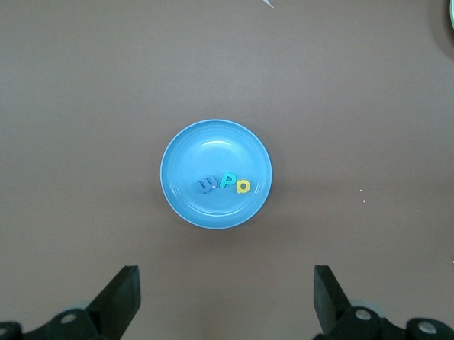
The sideways correction needed to align the end effector with the blue plate at pixel (216, 165) is 5 cm to the left.
